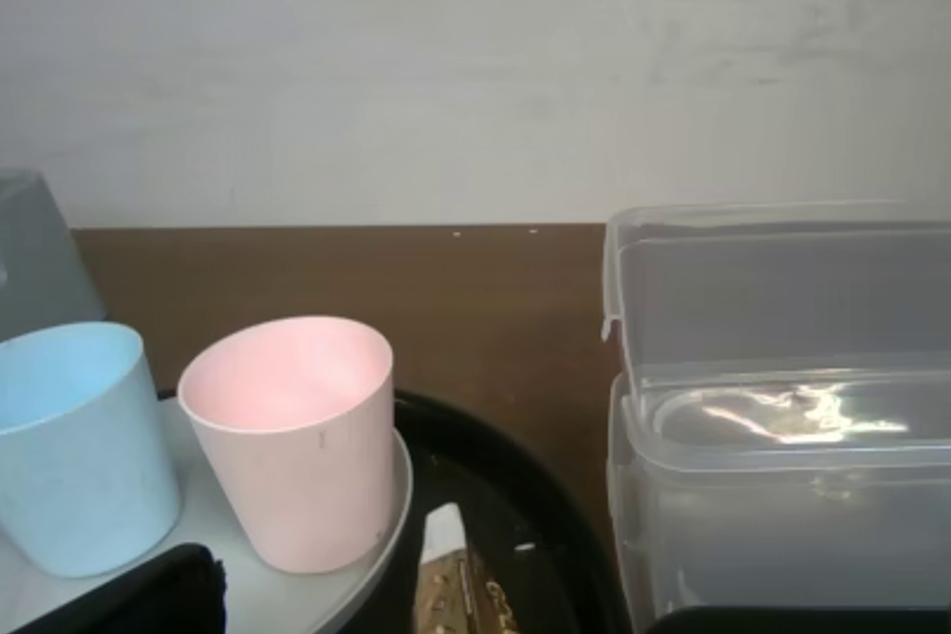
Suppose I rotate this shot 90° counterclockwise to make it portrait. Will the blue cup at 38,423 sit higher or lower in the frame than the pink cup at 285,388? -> Lower.
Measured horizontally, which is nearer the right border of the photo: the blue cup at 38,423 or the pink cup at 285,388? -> The pink cup.
